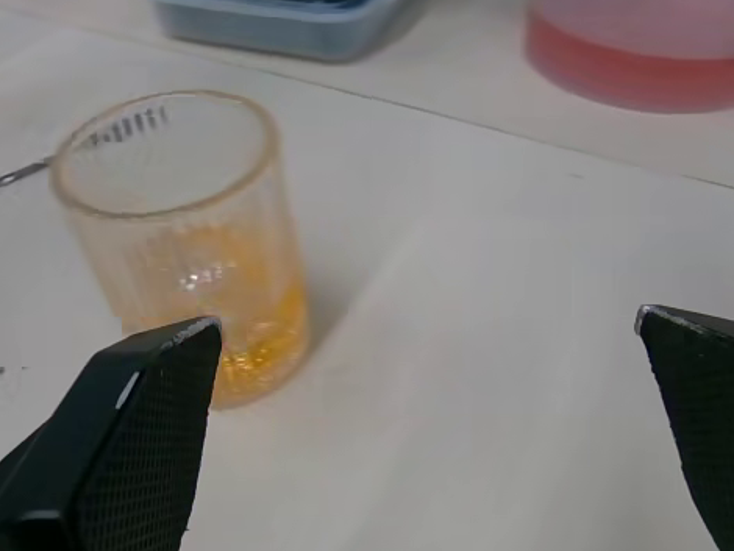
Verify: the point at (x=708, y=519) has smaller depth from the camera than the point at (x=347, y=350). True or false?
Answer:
True.
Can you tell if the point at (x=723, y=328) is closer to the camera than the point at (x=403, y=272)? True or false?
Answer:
True.
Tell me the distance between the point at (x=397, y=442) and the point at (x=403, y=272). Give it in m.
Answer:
0.082 m.
